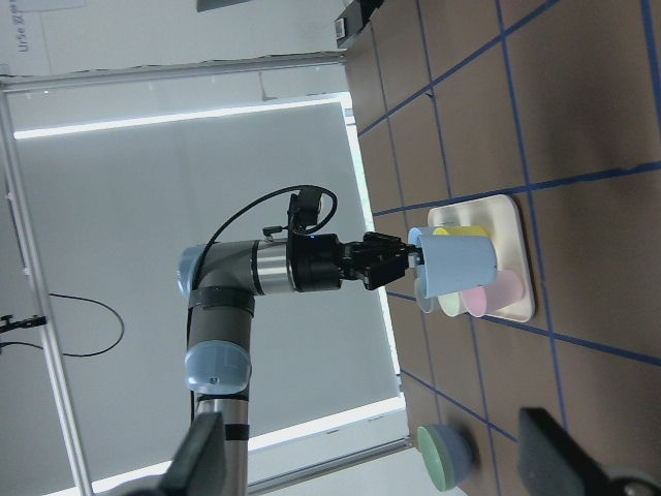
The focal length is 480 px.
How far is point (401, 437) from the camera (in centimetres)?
172.7

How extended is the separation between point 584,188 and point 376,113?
752mm

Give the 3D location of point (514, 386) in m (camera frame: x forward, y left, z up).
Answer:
(0.904, -0.343, -0.262)

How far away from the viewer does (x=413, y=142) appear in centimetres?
113.5

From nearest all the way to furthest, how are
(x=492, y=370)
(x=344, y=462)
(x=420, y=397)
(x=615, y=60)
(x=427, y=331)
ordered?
(x=615, y=60) < (x=492, y=370) < (x=427, y=331) < (x=420, y=397) < (x=344, y=462)

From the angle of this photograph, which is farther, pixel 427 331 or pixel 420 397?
pixel 420 397

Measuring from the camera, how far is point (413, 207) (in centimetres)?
120.1

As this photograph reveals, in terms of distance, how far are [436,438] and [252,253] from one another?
0.76 m

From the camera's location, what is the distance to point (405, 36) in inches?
42.56

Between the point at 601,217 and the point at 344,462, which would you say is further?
the point at 344,462

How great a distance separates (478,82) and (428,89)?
7.34 inches

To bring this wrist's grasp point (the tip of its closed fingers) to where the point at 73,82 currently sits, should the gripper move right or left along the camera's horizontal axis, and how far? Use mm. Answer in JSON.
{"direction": "left", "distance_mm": 766}

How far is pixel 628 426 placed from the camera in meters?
0.66

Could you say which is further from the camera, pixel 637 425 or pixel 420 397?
pixel 420 397

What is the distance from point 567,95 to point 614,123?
0.289 ft

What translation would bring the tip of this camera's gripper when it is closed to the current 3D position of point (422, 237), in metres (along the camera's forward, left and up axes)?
(0.500, -0.112, 0.073)

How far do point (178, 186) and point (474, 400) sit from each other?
104.9cm

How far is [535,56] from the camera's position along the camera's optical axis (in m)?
0.71

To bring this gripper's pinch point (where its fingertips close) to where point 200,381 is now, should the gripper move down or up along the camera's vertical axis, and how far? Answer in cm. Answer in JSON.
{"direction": "down", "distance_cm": 9.6}

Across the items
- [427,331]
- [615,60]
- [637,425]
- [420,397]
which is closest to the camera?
[615,60]

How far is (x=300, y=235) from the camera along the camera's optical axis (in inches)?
24.37

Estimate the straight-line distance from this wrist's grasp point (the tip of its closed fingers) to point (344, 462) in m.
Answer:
1.67

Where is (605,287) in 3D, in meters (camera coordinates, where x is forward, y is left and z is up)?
(0.658, -0.375, -0.055)

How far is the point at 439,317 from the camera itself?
3.782ft

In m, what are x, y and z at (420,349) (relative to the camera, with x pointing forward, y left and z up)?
(1.299, -0.238, -0.275)

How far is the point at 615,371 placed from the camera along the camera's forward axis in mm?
665

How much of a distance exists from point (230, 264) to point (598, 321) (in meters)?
0.52
